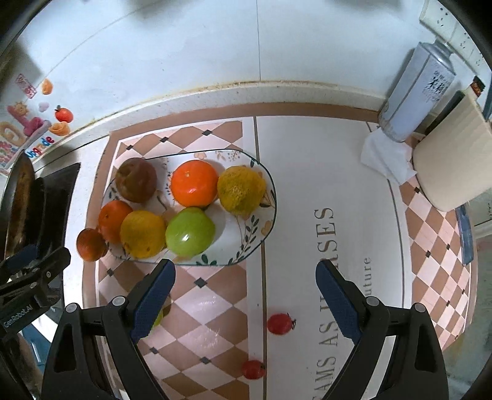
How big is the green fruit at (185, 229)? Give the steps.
Real size ~ 5.1 cm
Edge pixels: (173, 217), (205, 249)
Size in the image = sqrt((205 - 173)**2 + (249 - 217)**2) = 45 px
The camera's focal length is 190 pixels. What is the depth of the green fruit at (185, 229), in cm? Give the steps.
Depth = focal length * real size / size in the image = 190 * 5.1 / 45 = 21.5 cm
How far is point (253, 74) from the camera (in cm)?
26.8
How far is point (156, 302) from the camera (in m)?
0.082
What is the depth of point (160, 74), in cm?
24.2
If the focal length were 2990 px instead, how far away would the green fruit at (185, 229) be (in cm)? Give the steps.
Depth = focal length * real size / size in the image = 2990 * 5.1 / 45 = 338.9 cm
